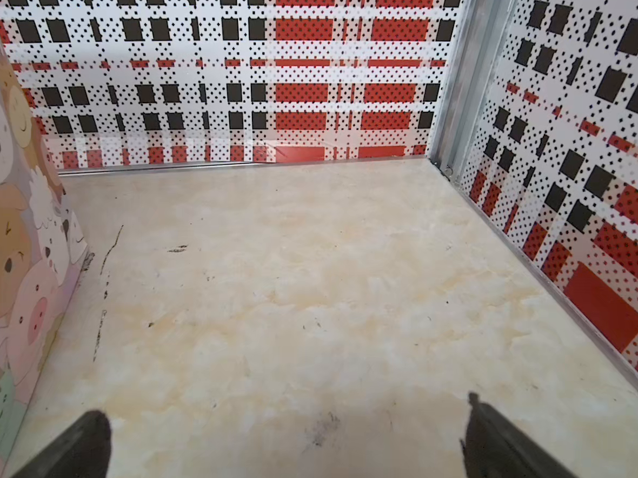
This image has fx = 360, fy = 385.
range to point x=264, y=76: 17.2 inches
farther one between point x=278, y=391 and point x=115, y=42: point x=115, y=42
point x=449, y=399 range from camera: 9.1 inches
